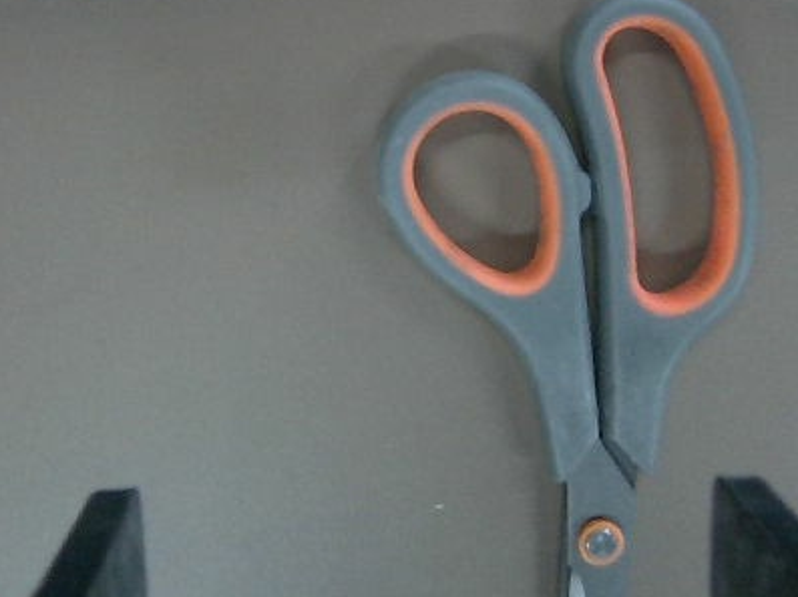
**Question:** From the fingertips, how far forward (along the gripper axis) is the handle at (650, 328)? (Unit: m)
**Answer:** 0.041

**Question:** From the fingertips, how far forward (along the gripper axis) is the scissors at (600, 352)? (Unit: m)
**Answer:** 0.043

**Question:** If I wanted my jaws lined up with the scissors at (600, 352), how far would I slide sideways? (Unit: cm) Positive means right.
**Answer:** +4.1

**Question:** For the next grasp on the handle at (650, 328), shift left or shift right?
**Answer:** right

